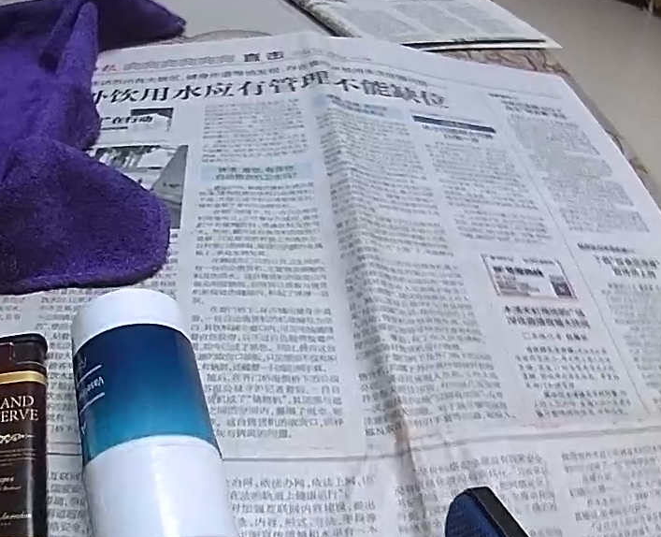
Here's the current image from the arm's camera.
- What depth does the camera see the spot at (660, 41) at? Roughly is fine.
- 195 centimetres
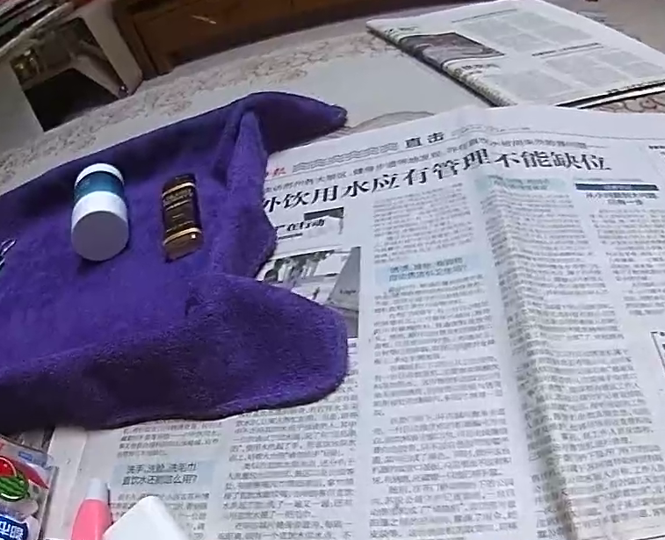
- What depth does the camera see the spot at (660, 365) at? Roughly is fine.
- 18 centimetres
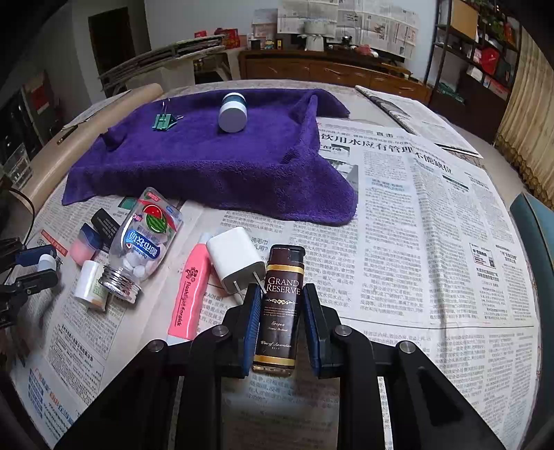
- What depth does the camera see the spot at (177, 170) at? Roughly is fine.
- 15 centimetres
